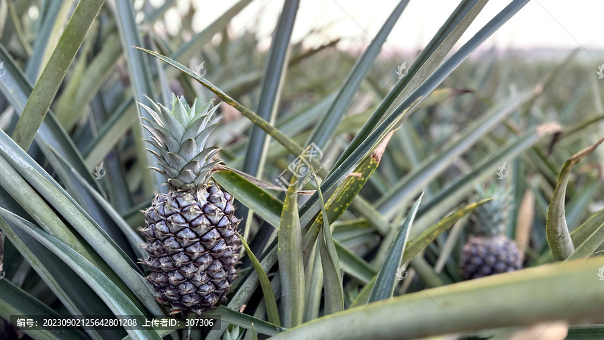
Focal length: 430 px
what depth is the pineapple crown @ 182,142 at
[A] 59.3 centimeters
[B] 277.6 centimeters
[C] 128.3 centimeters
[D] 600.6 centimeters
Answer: A
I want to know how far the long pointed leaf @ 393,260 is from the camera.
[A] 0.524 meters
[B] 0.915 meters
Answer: A
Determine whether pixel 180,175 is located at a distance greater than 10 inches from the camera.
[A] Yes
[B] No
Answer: A
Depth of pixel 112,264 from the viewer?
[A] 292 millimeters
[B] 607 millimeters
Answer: B
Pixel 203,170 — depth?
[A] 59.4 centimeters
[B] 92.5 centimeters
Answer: A
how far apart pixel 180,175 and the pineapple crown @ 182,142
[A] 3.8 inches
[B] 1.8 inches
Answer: B
